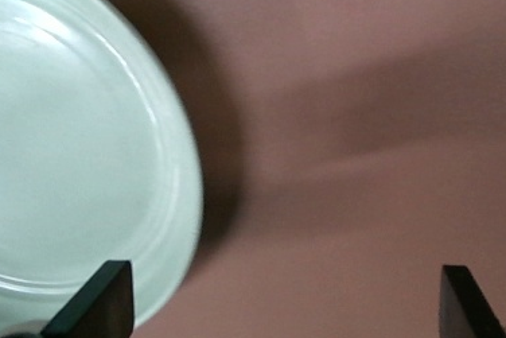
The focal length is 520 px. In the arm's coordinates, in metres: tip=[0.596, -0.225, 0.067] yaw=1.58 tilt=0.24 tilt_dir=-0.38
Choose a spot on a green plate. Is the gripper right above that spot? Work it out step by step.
Green plate: at (141, 116)
Where the gripper would land: (312, 183)
Offset right in the picture: about -0.072 m
Offset up in the picture: about 0.034 m
Picture right, in the arm's axes = (cos(yaw), sin(yaw)) = (cos(1.58), sin(1.58)) = (-0.009, 1.000)
Picture up, in the arm's axes = (-sin(yaw), cos(yaw)) = (-1.000, -0.009)
Move = offset right * picture right + offset up * picture up = -0.072 * (-0.009, 1.000) + 0.034 * (-1.000, -0.009) = (-0.033, -0.072) m
New position = tip + move = (0.596, -0.225) + (-0.033, -0.072) = (0.563, -0.297) m
Distance to move = sqrt((-0.033)^2 + (-0.072)^2) = 0.079 m
Lined up (within 0.02 m)? 0.079 >= 0.02, so no
